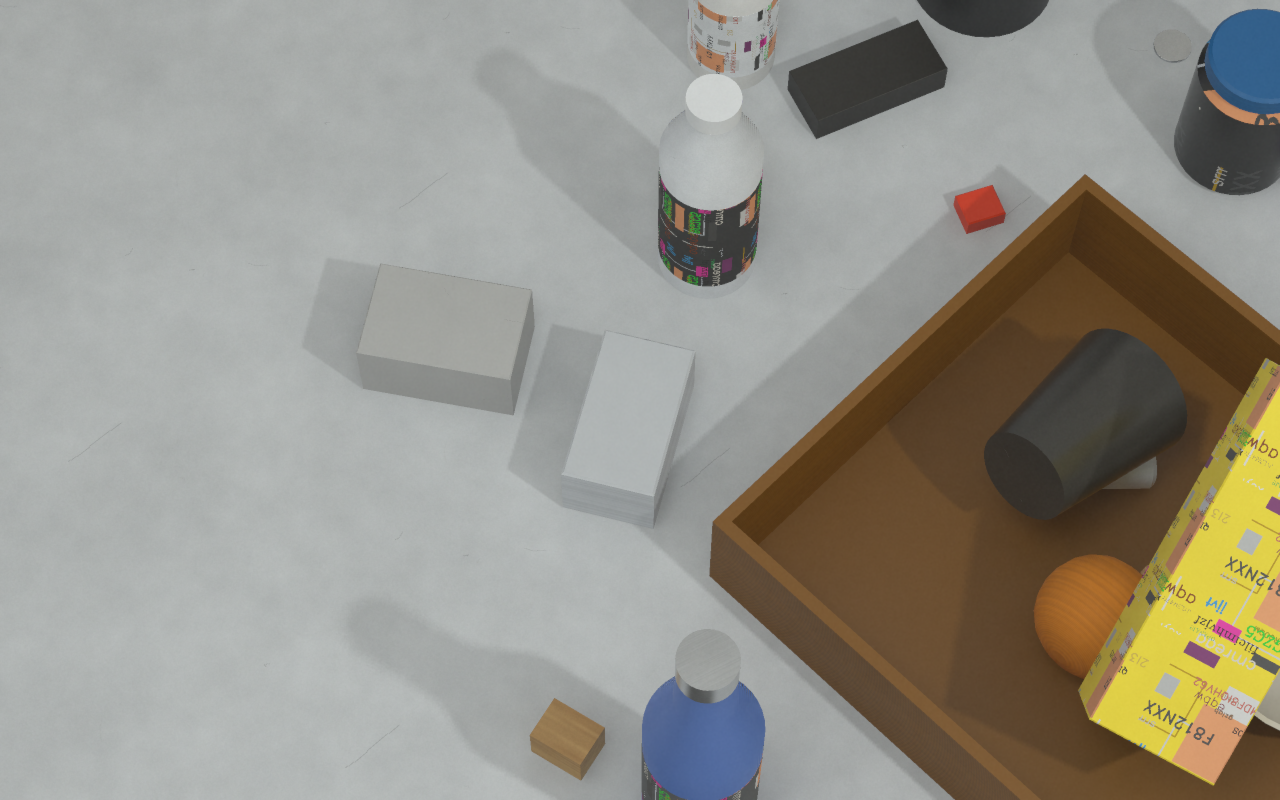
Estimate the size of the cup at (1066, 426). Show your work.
True size ~ 11.1 cm
Endpoints: (988, 474), (1167, 366)
Apparent size = sqrt((1167 - 988)**2 + (474 - 366)**2) = 209 px
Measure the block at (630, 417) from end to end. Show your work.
True size ~ 10.0 cm
Endpoints: (603, 516), (652, 341)
Apparent size = sqrt((652 - 603)**2 + (516 - 341)**2) = 182 px
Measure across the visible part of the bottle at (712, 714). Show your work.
True size ~ 5.7 cm
Endpoints: (644, 714), (762, 714)
Apparent size = 762 - 644 = 118 px
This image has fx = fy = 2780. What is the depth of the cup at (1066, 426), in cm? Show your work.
Depth = focal length * true size / apparent size = 2780 * 11.1 / 209 = 147.6 cm
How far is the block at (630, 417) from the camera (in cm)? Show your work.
Depth = focal length * true size / apparent size = 2780 * 10.0 / 182 = 152.7 cm
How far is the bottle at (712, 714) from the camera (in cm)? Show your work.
Depth = focal length * true size / apparent size = 2780 * 5.7 / 118 = 134.3 cm
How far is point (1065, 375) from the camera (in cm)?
148.2
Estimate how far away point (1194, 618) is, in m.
1.366
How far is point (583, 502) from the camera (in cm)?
153.7
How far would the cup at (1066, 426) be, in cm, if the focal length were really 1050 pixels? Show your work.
Depth = focal length * true size / apparent size = 1050 * 11.1 / 209 = 55.8 cm
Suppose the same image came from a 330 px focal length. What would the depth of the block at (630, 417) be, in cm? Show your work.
Depth = focal length * true size / apparent size = 330 * 10.0 / 182 = 18.1 cm
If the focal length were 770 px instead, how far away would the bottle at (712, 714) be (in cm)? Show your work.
Depth = focal length * true size / apparent size = 770 * 5.7 / 118 = 37.2 cm
